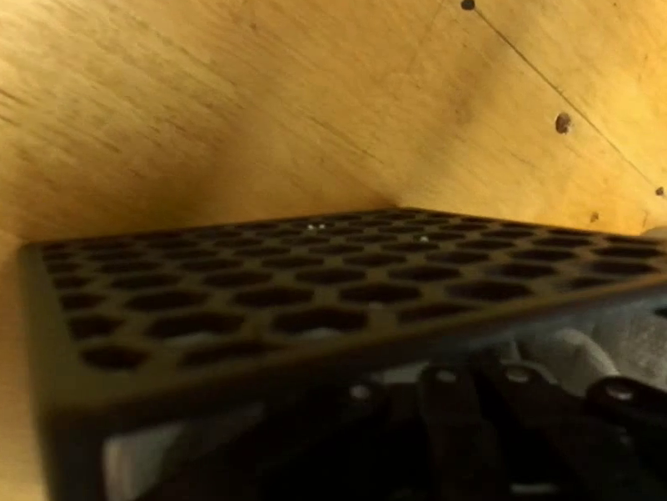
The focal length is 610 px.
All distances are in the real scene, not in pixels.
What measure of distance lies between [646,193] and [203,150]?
22.0cm

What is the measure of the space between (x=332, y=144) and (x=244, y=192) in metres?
0.036

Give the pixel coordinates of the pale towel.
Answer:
[659, 352]

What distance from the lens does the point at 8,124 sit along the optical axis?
16.8cm

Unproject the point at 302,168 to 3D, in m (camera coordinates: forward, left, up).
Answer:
(0.211, 0.011, 0.028)

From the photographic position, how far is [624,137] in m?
0.284

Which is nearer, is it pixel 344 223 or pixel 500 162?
pixel 344 223

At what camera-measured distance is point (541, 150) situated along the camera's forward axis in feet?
0.858

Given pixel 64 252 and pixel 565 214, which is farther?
pixel 565 214

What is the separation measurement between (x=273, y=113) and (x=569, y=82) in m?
0.137

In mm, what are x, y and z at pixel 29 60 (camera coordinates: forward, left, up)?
(168, 83, 52)

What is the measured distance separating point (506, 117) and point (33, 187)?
0.177 meters

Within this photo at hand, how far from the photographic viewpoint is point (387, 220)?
0.200 meters

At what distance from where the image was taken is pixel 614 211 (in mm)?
289

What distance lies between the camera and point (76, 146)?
177 mm

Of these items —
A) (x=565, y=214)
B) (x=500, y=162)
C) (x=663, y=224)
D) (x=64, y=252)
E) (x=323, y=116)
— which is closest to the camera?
(x=64, y=252)

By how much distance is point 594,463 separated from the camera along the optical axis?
0.088 metres

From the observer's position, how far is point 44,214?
0.577ft
